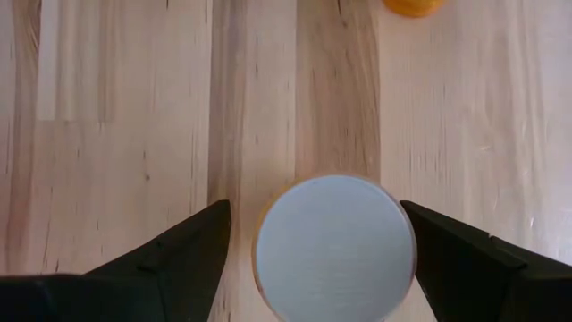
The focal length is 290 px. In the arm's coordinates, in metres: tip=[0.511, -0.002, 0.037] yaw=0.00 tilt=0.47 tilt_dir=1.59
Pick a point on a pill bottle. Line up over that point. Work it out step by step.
Pill bottle: at (335, 246)
Going straight down, the gripper lands at: (319, 210)
Error right in the picture ≈ 0.002 m
Error up in the picture ≈ -0.009 m
Picture right, in the arm's axes = (cos(yaw), sin(yaw)) = (cos(0.00), sin(0.00)) = (1.000, 0.000)
Picture up, in the arm's axes = (-sin(yaw), cos(yaw)) = (0.000, 1.000)
Move = error right × picture right + error up × picture up = 0.002 × (1.000, 0.000) + (-0.009) × (0.000, 1.000) = (0.002, -0.009) m
Goal = tip + move = (0.511, -0.002) + (0.002, -0.009) = (0.513, -0.011) m
Length of the move = √(0.002² + (-0.009)²) = 0.009 m
Already lined up (within 0.02 m)? 0.009 < 0.02, so yes
